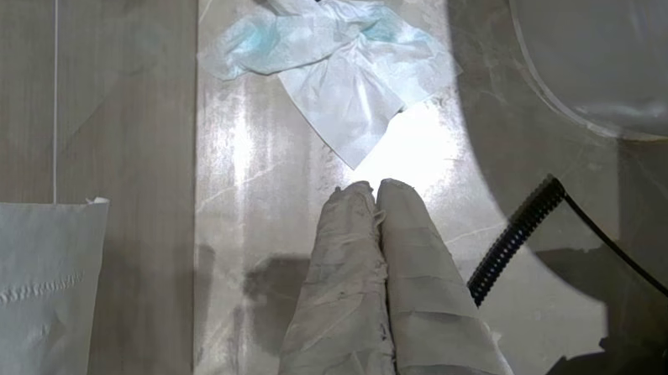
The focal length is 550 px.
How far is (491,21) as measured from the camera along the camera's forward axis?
61.0cm

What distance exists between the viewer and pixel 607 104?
0.544 metres

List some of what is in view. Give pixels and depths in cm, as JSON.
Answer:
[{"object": "crumpled blue-stained tissue", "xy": [334, 70], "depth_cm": 60.5}, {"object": "floor", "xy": [253, 170], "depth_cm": 60.6}]

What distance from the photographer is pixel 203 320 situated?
1.964 feet

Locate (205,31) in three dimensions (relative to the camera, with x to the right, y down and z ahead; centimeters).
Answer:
(-14.4, -17.4, 61.4)

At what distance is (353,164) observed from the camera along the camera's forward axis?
23.74 inches

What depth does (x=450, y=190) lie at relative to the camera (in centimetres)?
60.1

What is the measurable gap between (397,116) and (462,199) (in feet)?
0.382

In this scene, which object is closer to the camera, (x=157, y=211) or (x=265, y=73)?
(x=157, y=211)

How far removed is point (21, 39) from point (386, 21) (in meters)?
0.397

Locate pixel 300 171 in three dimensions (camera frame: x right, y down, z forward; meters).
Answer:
(-0.038, -0.016, 0.605)

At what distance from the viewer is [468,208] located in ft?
1.969

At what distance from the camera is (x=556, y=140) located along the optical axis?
60.2 centimetres

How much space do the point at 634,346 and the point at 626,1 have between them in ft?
1.240

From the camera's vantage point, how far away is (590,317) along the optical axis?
0.595 metres

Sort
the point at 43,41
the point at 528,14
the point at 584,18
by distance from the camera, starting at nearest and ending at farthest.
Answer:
the point at 43,41 → the point at 584,18 → the point at 528,14

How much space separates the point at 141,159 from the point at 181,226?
115mm

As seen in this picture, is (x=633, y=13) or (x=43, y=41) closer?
(x=43, y=41)
